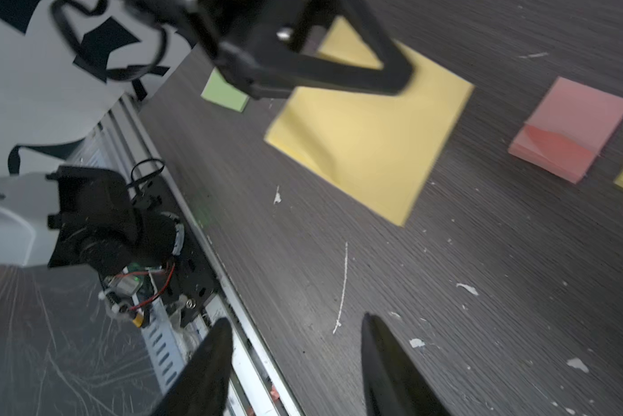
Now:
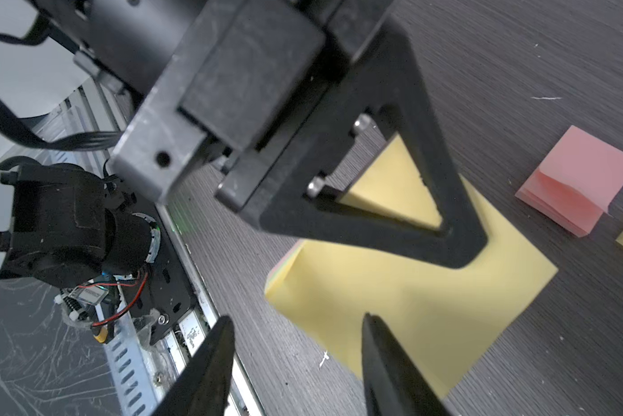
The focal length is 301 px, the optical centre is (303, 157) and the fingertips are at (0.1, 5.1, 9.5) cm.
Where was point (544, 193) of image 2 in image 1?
[535, 144]
